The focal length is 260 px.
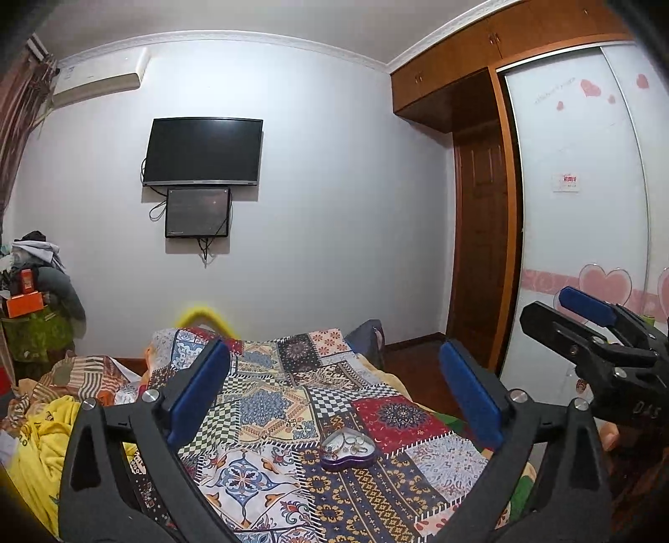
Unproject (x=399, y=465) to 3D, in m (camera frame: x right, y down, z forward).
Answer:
(0.110, 0.338, 0.337)

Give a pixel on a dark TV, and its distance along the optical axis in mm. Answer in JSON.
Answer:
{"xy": [202, 150], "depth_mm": 1266}

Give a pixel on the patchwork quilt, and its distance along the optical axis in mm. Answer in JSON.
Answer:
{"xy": [267, 409], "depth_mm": 505}

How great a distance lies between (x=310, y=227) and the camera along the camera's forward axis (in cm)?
168.9

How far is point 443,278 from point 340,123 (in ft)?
5.346

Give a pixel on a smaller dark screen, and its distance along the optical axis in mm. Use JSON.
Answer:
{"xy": [197, 211], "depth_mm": 1309}

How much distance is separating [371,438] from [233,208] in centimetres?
143.6

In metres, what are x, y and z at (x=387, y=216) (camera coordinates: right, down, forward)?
(0.406, -0.409, 1.935)

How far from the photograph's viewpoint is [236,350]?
880 mm

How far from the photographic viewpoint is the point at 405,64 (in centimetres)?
159.9

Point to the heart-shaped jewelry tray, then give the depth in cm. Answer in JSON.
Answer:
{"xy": [348, 450], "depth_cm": 37.8}

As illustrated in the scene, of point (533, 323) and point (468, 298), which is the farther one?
point (468, 298)

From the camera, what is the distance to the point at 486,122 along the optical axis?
1645 mm

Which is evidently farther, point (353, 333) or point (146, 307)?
point (353, 333)

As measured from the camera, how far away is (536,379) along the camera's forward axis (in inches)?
35.27

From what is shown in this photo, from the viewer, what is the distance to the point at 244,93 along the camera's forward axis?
4.480 feet

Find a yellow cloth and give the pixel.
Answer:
[37, 442]

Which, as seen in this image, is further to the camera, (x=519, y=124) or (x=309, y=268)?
(x=309, y=268)

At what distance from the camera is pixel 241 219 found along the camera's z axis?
1.495 meters

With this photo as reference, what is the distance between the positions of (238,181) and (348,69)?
1.338 metres

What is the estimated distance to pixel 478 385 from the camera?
0.082m

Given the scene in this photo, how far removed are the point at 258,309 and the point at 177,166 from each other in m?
1.038
